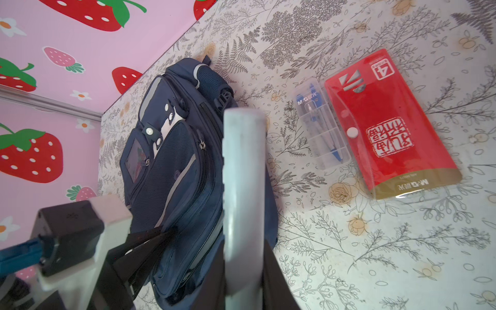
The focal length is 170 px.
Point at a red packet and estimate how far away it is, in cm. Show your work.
Position in the image: (403, 158)
Edge pixels: (346, 68), (419, 189)
Span in pixels = sqrt((419 - 346)^2 + (189 - 68)^2) = 141 px
True span: about 16.3 cm
Distance from the camera = focal length * true span / span in pixels = 170 * 16.3 / 141 = 19.7 cm
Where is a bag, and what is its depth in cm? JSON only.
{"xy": [171, 159], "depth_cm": 28.9}
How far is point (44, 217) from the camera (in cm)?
10.7
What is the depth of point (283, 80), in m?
0.297
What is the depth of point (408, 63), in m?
0.209
